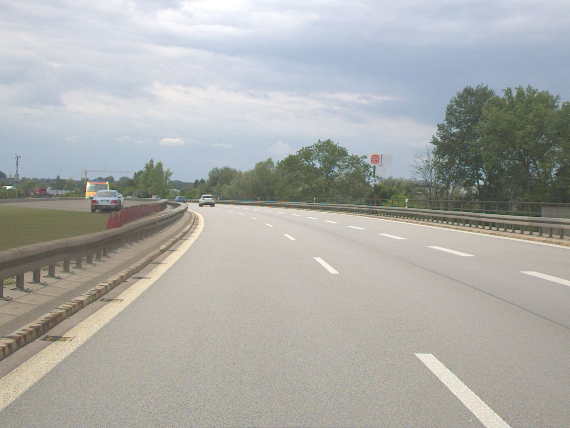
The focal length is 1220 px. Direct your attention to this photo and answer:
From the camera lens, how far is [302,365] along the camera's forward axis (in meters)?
10.7

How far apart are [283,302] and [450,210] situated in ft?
143

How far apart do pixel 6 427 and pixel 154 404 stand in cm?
121

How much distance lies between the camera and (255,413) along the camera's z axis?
8.36 meters

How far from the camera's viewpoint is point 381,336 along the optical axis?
12.9 metres

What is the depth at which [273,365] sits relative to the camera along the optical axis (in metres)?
10.6

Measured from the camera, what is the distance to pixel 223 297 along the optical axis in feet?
58.2

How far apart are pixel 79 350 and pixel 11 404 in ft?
9.90

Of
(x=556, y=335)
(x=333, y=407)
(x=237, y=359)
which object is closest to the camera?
(x=333, y=407)

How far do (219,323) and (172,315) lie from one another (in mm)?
1278

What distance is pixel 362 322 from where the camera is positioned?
1417cm

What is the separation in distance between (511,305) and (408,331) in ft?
11.2

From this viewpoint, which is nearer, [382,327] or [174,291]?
[382,327]

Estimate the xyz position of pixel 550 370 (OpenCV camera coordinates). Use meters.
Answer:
(2.26, 1.33, 10.43)

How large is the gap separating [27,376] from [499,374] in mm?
3913

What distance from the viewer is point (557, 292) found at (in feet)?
59.8

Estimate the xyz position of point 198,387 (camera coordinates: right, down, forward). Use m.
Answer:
(-0.67, 1.33, 9.49)

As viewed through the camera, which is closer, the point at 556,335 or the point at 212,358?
the point at 212,358

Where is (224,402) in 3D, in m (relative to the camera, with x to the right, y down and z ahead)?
(-0.43, 1.34, 8.70)

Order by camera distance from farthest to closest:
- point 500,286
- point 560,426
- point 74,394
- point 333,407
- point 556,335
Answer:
point 500,286 → point 556,335 → point 74,394 → point 333,407 → point 560,426

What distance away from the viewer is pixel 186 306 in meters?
16.3

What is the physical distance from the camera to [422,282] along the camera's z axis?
20429 millimetres

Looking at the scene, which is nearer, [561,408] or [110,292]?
[561,408]
